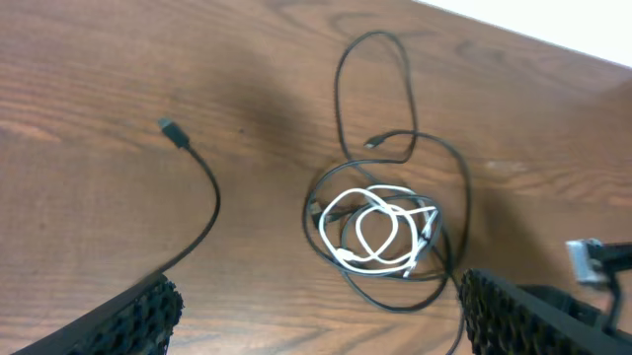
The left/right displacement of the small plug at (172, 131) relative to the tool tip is 16.2 cm left.
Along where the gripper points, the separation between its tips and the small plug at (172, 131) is 26.8 cm.
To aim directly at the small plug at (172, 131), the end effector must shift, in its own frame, down.
